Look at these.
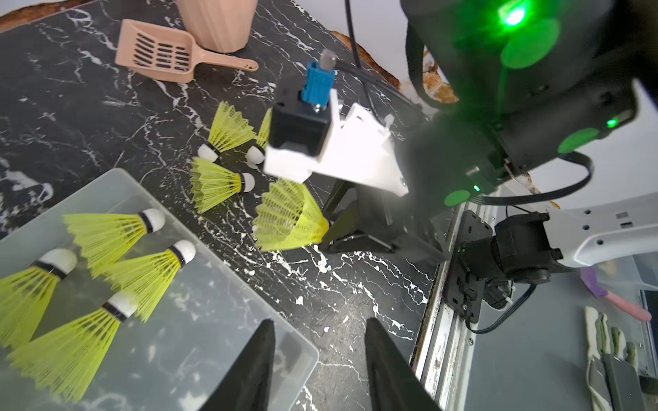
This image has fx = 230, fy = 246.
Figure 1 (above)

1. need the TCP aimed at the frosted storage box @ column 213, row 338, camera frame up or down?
down
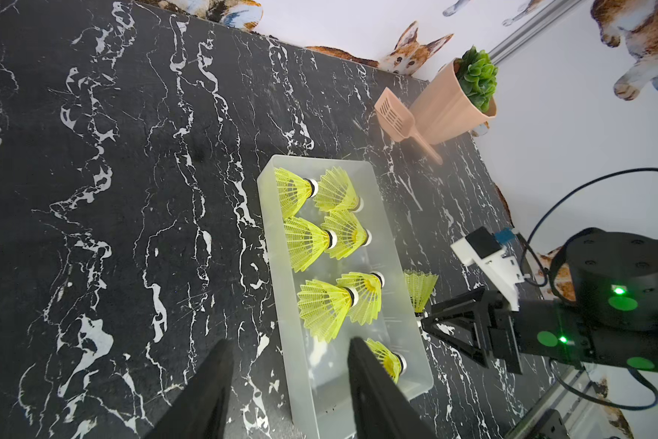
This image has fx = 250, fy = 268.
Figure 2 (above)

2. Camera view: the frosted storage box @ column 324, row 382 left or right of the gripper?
right
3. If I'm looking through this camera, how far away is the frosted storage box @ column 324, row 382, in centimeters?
30.2
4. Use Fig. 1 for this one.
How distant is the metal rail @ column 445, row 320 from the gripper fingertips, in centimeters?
37.2
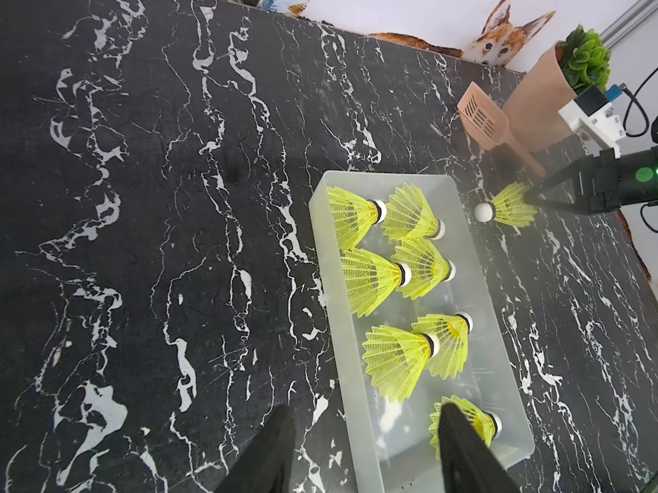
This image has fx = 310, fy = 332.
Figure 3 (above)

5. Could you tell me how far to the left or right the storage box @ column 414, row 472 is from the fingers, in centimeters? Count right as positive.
4.5
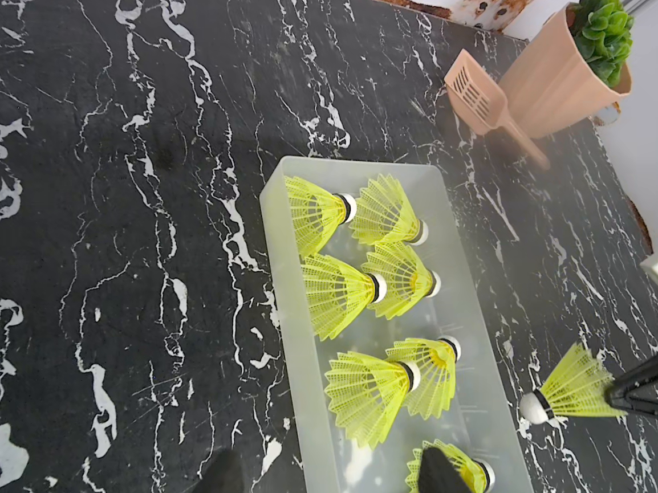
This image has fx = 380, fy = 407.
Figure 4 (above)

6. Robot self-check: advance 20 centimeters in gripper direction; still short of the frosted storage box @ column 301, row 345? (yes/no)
No
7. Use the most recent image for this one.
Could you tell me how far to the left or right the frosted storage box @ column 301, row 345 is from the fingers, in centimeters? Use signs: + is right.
-2.3
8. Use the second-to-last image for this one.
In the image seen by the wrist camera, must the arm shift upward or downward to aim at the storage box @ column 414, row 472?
down
